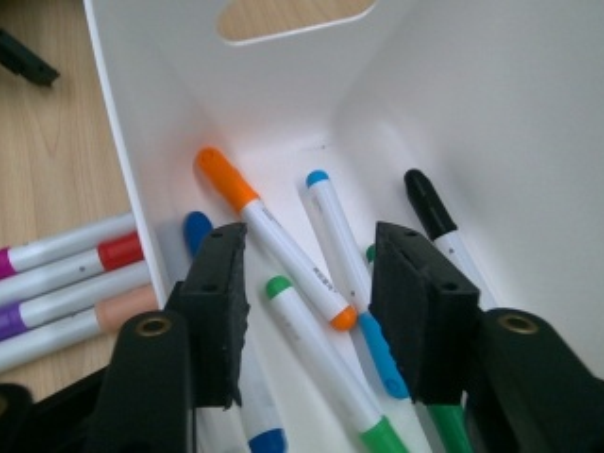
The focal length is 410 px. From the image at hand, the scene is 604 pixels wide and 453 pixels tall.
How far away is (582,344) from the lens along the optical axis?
0.692 ft

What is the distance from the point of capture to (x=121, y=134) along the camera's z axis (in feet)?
0.284

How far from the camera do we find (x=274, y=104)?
9.55 inches

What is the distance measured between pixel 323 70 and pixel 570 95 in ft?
0.393

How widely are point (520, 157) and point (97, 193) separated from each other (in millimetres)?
240

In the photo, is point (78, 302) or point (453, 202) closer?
point (78, 302)

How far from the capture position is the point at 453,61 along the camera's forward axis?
22.3 cm

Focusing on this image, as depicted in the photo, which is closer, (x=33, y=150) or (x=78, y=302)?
(x=78, y=302)

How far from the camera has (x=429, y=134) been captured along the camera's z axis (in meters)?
0.262

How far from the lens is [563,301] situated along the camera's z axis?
21.4cm

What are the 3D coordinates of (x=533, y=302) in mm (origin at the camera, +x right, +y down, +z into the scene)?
(125, 41, 230)

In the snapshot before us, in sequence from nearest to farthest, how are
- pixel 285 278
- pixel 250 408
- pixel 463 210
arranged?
pixel 250 408 < pixel 285 278 < pixel 463 210

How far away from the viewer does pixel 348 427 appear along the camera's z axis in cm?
21.7

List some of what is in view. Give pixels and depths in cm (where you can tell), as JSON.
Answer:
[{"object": "orange-capped marker", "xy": [253, 210], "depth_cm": 23.8}, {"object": "bin wall", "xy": [129, 136]}]

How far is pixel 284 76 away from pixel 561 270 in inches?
6.83

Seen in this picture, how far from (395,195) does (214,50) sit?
0.143 metres

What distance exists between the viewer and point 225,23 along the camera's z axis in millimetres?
314

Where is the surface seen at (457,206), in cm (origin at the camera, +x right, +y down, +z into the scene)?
(9.5, -1.2, 25.8)
